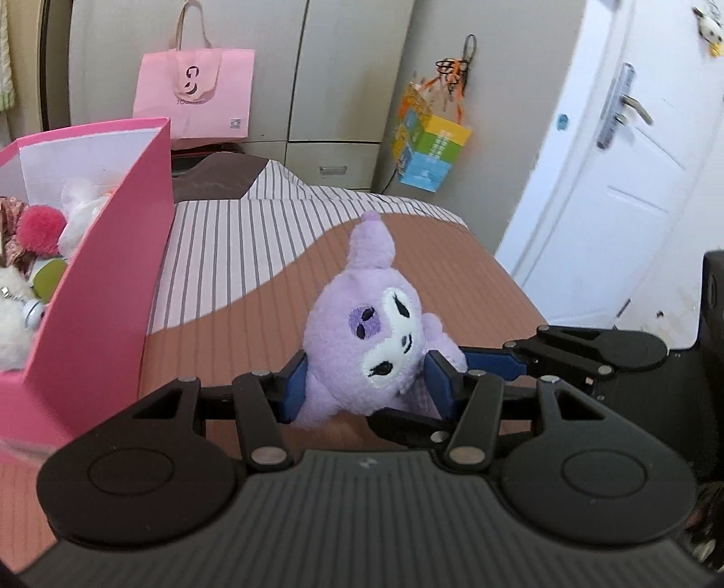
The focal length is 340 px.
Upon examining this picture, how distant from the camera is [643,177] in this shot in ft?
2.211

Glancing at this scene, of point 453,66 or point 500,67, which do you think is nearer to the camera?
point 500,67

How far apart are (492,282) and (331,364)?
262 millimetres

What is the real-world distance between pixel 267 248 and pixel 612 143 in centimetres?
76.8

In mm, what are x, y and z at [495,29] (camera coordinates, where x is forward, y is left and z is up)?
(589, -306, 589)

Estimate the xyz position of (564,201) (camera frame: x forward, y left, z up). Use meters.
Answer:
(0.653, -0.448, 0.177)

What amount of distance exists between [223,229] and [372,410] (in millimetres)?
252

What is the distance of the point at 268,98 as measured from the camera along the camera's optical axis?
0.862m

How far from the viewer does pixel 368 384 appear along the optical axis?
5.26 inches

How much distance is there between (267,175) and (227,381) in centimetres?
37.3

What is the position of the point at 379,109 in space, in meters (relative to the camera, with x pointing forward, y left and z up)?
(1.043, -0.049, 0.574)

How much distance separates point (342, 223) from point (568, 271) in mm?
757

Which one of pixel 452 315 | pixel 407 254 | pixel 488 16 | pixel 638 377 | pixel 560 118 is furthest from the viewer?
pixel 488 16

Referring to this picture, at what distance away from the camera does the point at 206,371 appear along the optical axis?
196 millimetres

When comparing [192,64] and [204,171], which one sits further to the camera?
[192,64]

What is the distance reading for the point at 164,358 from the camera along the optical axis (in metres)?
0.194

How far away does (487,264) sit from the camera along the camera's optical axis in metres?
0.375

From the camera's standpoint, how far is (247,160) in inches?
19.76

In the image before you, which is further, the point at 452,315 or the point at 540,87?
the point at 540,87

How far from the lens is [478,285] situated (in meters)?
0.338

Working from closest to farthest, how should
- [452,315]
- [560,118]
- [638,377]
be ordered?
[638,377] → [452,315] → [560,118]

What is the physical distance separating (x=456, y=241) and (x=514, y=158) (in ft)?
1.171

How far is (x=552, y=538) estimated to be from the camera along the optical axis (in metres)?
0.035
